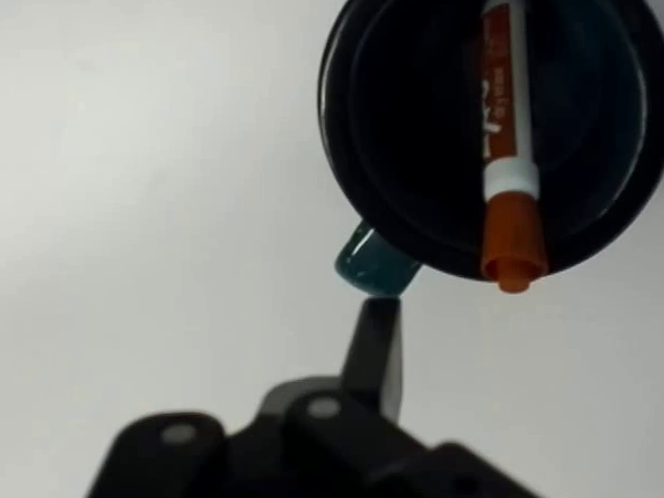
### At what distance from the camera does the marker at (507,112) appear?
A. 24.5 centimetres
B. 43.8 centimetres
A

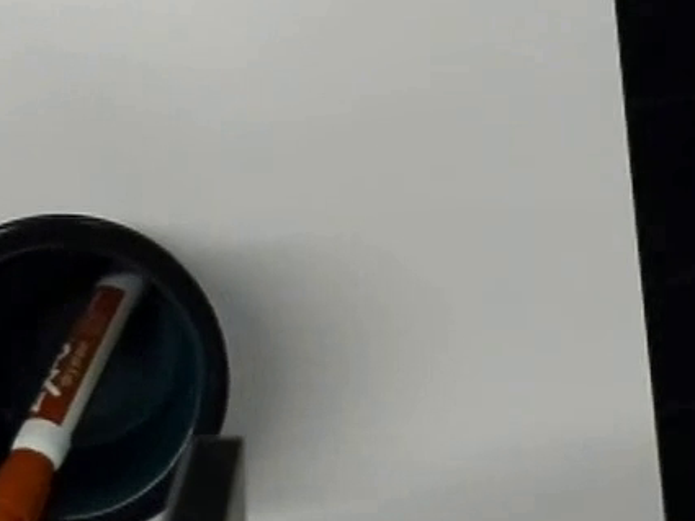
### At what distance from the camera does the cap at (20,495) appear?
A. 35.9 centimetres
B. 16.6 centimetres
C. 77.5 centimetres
A

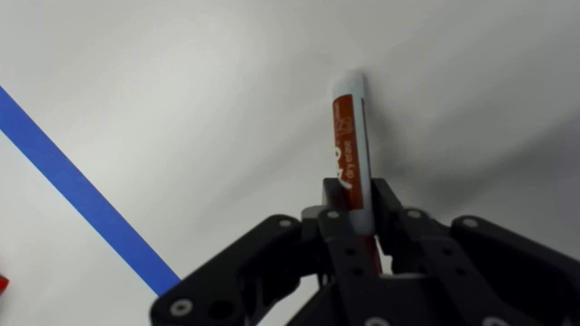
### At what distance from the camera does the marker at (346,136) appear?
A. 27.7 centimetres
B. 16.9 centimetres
B

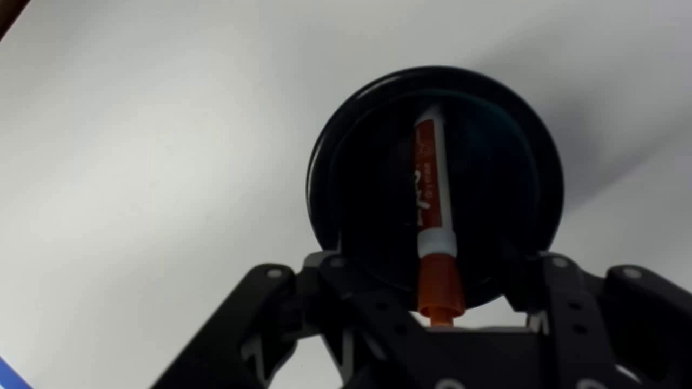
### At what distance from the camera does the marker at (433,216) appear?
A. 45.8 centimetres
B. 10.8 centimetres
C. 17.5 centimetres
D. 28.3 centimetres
C

